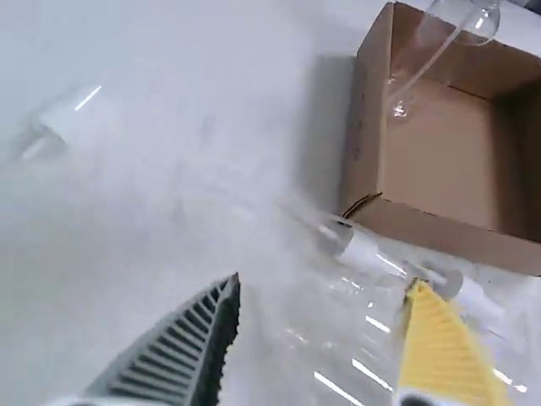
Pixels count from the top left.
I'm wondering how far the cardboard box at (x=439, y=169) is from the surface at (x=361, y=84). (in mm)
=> 83 mm
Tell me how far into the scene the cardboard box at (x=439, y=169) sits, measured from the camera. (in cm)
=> 27.4 cm
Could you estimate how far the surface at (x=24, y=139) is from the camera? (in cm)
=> 21.9 cm
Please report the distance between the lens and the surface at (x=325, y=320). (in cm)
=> 22.2 cm
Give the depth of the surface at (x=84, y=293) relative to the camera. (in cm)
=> 19.9 cm
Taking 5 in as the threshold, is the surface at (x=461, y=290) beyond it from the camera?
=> yes
